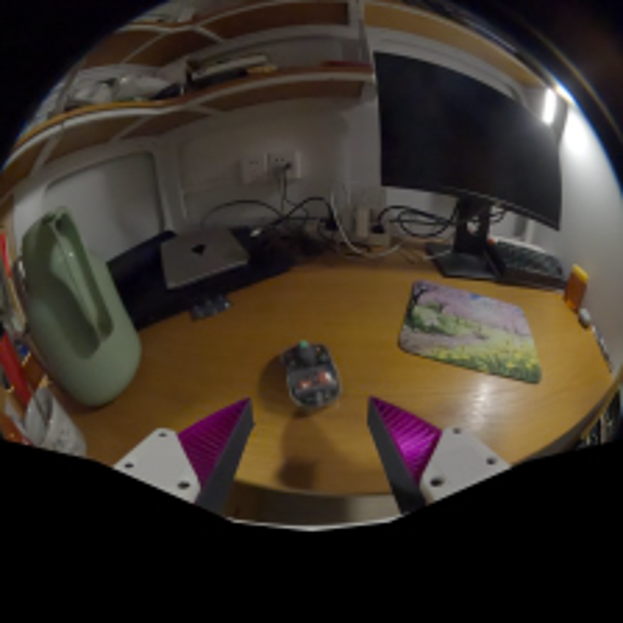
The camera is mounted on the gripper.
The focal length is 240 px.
**Which sits in front relative to the camera, the spot at x=151, y=134 or the spot at x=371, y=468?
1) the spot at x=371, y=468
2) the spot at x=151, y=134**
1

**I want to know how far the spot at x=351, y=240 is from the camera.
1) 0.615 m
2) 0.127 m
3) 0.280 m**
1

**Depth check: which is nearer the camera, the spot at x=215, y=137 or the spot at x=271, y=426?
1) the spot at x=215, y=137
2) the spot at x=271, y=426**
2

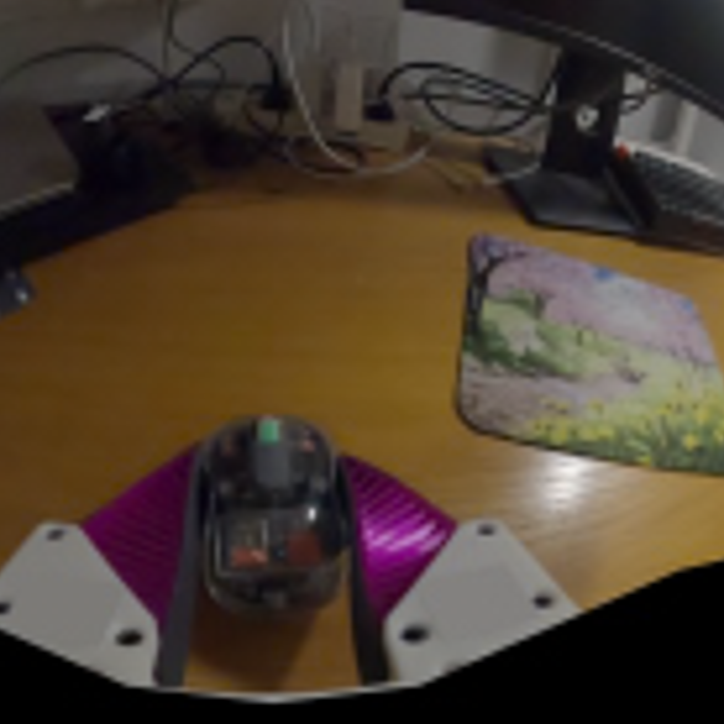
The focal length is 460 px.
**Which sits in front relative to the camera, the spot at x=401, y=275 or the spot at x=65, y=97?
1) the spot at x=401, y=275
2) the spot at x=65, y=97**
1

**I want to know how far the spot at x=39, y=264 is from the camera.
1) 1.898 m
2) 0.281 m
3) 1.004 m
4) 0.531 m**
2

**Depth check: which is nearer the camera, the spot at x=506, y=139 or the spot at x=118, y=44?
1) the spot at x=506, y=139
2) the spot at x=118, y=44**
2

